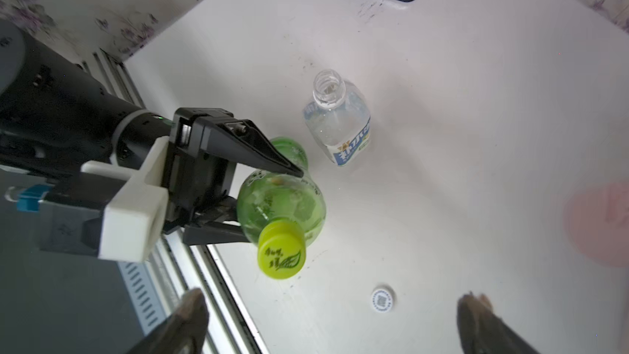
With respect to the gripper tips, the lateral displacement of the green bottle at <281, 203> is 3 centimeters left.
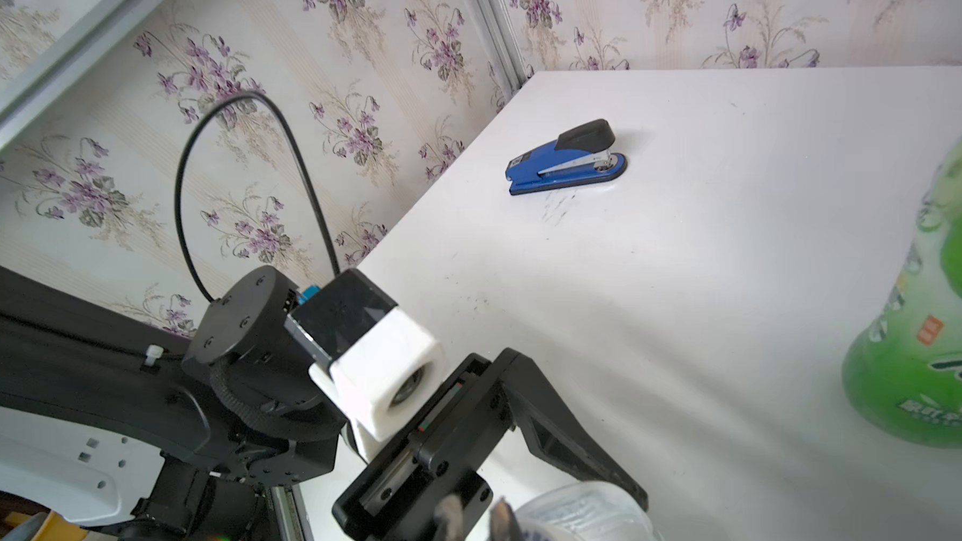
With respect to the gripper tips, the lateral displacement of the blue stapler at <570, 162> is 12 centimeters right.
